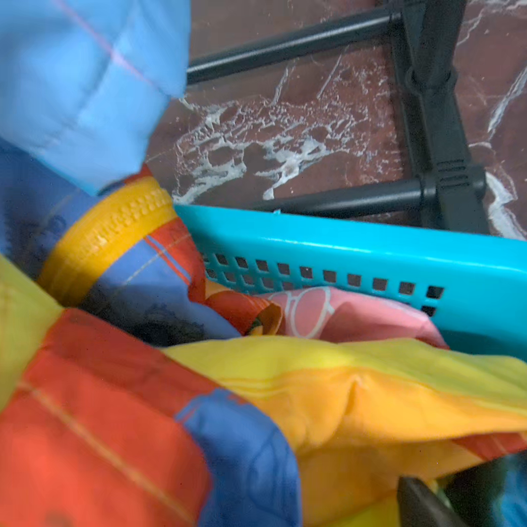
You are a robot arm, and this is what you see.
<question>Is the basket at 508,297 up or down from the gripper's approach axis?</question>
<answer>It's up in the gripper's frame.</answer>
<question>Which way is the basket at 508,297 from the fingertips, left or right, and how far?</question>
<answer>It's 3.4 in to the right.</answer>
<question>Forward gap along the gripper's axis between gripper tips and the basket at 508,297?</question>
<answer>1.9 in along the approach axis.</answer>
